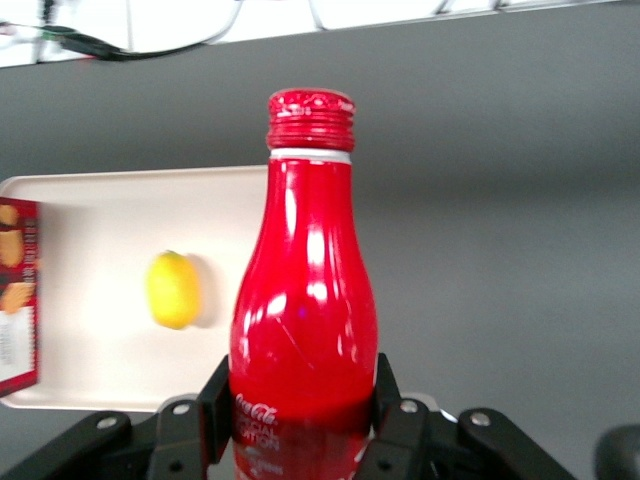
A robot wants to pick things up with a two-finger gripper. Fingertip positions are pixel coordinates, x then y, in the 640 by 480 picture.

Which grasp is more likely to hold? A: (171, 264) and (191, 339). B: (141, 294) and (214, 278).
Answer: B

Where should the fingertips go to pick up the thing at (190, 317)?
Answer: [[169, 331], [181, 248]]

